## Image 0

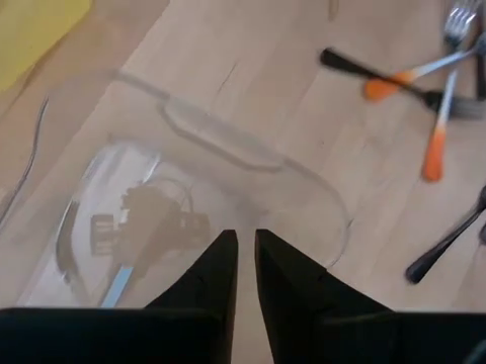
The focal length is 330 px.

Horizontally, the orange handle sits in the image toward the right.
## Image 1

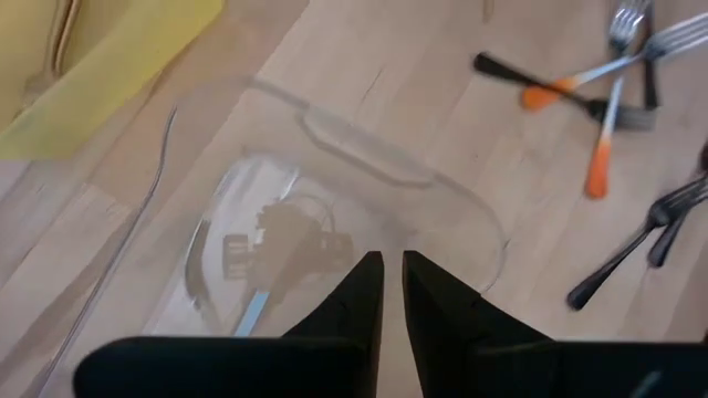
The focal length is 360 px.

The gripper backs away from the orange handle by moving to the left.
